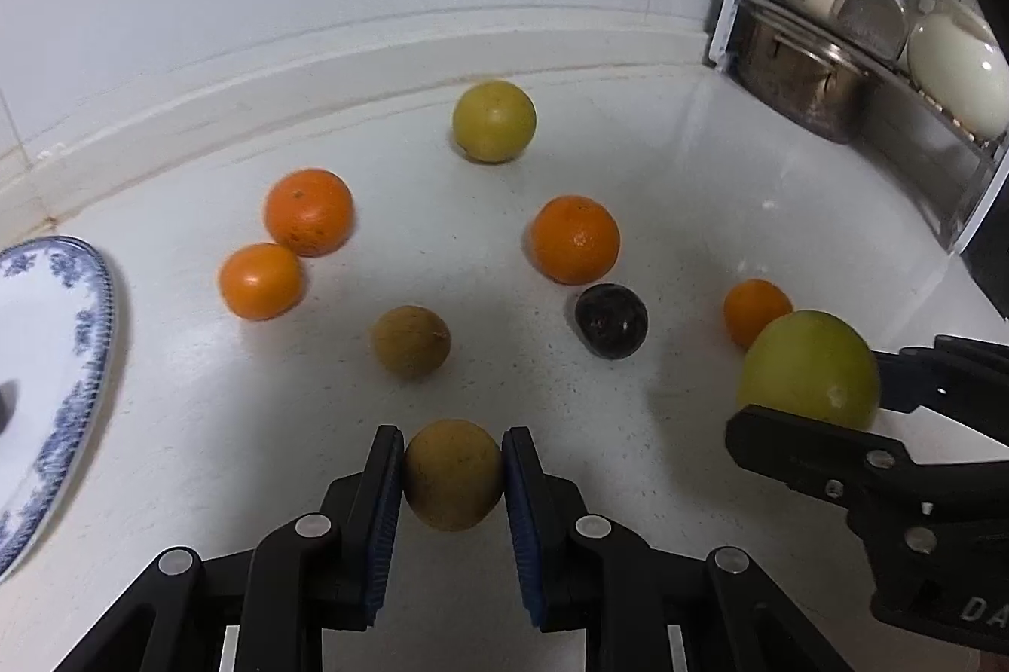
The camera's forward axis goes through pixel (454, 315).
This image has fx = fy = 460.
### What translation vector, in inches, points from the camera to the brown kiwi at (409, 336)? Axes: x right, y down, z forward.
(-0.6, 0.2, 6.1)

